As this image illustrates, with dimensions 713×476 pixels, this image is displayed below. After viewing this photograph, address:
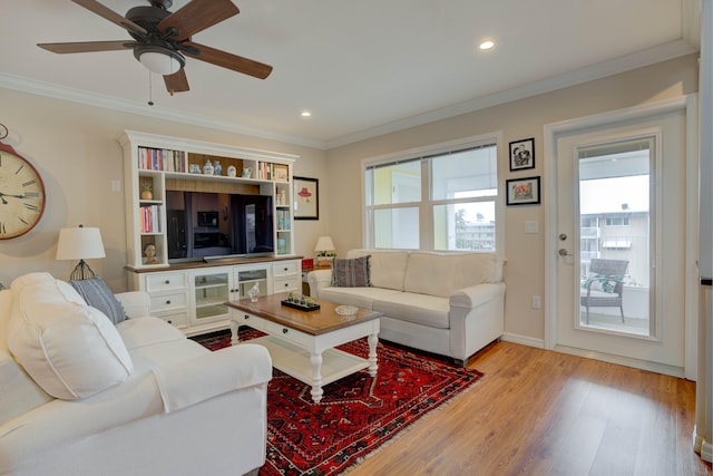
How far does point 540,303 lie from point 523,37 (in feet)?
7.40

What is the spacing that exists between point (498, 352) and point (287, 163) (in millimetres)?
3231

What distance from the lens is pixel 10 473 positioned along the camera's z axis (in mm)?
993

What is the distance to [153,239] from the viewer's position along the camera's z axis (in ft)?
12.2

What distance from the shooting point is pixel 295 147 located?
500 cm

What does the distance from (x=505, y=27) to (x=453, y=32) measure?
1.09ft

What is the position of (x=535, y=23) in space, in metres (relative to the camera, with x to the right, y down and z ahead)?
(1.18, -1.41, 2.29)

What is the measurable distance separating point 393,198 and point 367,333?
2.38 metres

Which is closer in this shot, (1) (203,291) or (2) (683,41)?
(2) (683,41)

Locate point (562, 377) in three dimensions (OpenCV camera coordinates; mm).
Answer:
(1567, 1062, 2648)

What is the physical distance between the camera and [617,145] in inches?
114

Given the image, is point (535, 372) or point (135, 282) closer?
point (535, 372)

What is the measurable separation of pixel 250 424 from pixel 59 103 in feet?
11.3

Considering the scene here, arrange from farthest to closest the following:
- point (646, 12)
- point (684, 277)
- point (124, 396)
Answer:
point (684, 277)
point (646, 12)
point (124, 396)

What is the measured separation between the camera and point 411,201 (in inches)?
173

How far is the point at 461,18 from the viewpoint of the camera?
7.25 ft

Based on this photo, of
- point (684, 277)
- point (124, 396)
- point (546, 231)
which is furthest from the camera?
point (546, 231)

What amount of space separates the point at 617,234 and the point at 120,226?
4.61 m

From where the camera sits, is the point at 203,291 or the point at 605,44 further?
the point at 203,291

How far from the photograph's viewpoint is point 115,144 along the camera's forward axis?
3.50 m

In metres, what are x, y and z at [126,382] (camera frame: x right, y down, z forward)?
(-0.82, 0.51, 1.23)

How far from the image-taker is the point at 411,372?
275cm

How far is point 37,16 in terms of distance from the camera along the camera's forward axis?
208 centimetres
